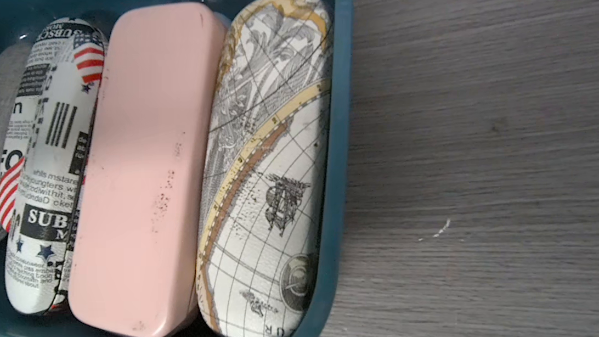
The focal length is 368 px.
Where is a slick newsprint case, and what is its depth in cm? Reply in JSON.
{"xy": [52, 164], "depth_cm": 20.3}
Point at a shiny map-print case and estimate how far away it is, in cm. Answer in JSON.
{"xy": [268, 164], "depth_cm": 16.2}
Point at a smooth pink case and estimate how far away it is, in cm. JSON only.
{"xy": [137, 186], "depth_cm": 18.6}
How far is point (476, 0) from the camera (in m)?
0.220
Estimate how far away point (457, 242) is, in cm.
19.6
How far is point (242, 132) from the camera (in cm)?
17.0
